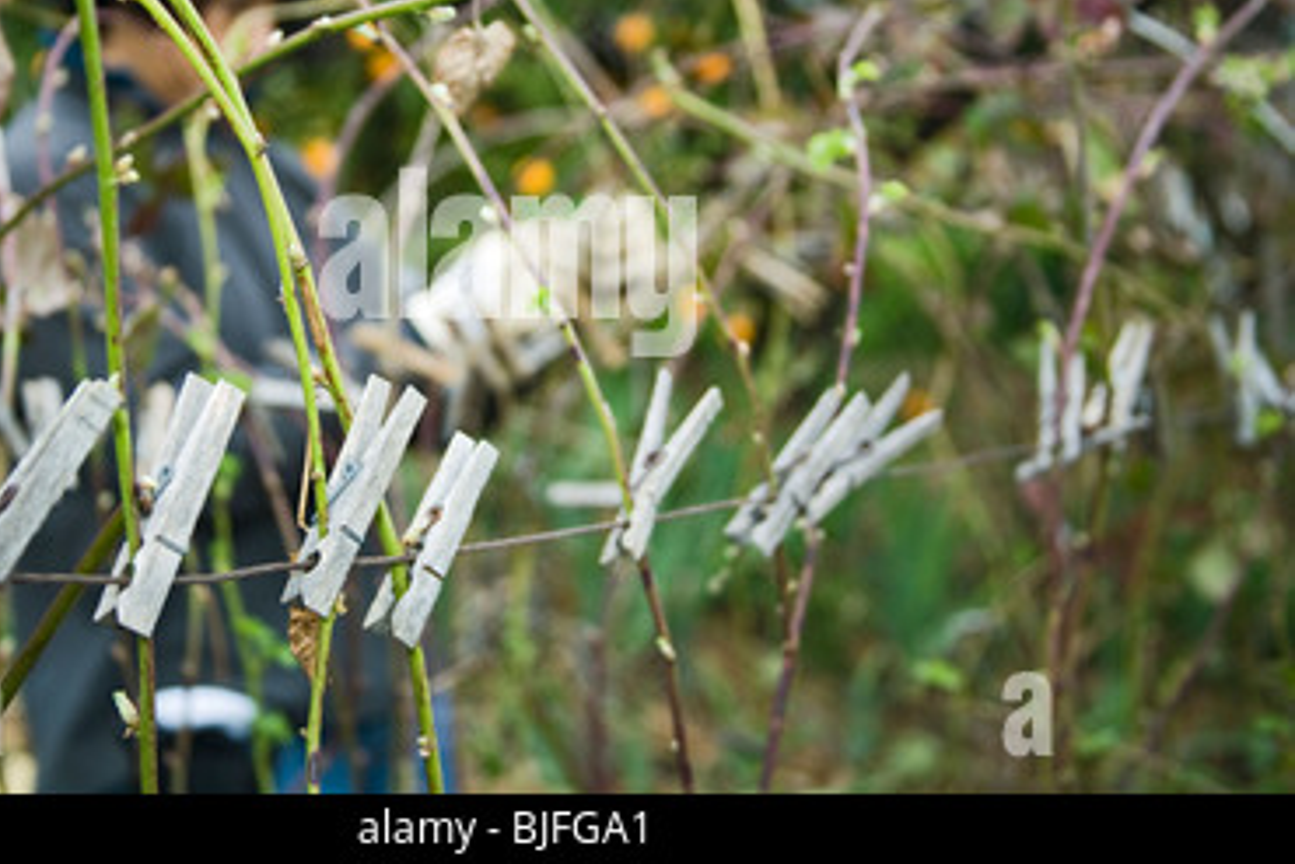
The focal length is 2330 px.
range to the dark jacket @ [152, 362]: 1.8 meters
the blurred person @ [166, 236] depth estimate: 2.0 meters
the blurred person @ [166, 236] to the dark jacket @ [152, 362] straight line: 0.2 meters
